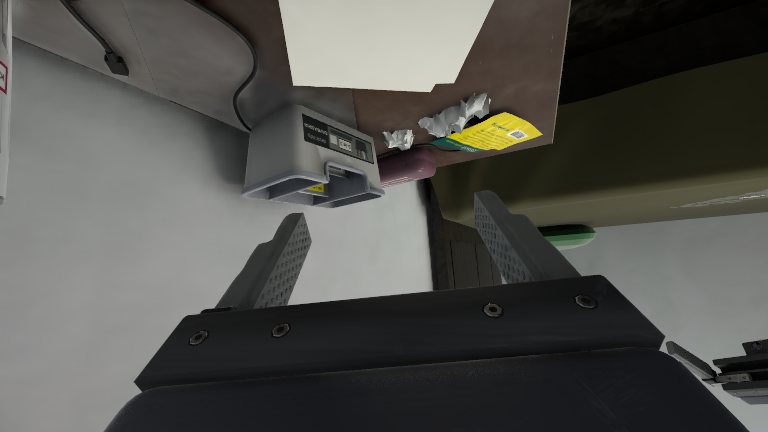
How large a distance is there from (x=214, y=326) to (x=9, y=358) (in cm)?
24.0

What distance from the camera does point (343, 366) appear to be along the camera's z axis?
6.1 cm

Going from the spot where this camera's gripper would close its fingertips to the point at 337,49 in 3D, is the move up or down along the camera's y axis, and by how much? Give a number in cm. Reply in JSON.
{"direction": "up", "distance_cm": 12.8}

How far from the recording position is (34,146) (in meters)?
0.213

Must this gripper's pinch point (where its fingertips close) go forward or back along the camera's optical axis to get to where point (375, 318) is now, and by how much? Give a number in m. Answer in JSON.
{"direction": "back", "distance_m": 0.093}

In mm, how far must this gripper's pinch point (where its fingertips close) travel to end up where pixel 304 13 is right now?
145

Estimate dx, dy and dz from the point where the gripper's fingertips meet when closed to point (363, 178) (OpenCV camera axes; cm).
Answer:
(-2.8, -4.6, 19.2)

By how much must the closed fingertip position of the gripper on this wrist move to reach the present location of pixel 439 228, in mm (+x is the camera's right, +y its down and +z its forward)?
(175, 39, 783)

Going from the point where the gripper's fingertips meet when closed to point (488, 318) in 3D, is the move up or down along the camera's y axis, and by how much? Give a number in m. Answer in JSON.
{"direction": "down", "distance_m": 0.022}

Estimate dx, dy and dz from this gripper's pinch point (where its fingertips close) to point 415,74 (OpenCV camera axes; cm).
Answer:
(2.5, -12.6, 9.7)

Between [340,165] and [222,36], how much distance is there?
14.8 cm

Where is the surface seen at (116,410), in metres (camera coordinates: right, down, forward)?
(-0.213, 0.155, 0.234)

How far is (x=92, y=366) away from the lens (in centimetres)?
22.5

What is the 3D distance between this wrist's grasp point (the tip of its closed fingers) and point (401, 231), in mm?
615

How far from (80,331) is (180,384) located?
9.77 inches

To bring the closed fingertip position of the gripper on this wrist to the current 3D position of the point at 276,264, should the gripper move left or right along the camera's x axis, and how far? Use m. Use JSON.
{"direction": "left", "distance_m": 0.047}

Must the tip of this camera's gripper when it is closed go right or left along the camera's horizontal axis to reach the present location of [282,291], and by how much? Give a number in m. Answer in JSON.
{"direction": "left", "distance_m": 0.046}

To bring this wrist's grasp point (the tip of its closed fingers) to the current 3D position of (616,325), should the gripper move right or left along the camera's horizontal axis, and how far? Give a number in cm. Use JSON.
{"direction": "right", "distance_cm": 4.5}

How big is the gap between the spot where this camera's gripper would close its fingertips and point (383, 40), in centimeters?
14.2

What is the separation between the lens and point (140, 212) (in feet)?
0.871
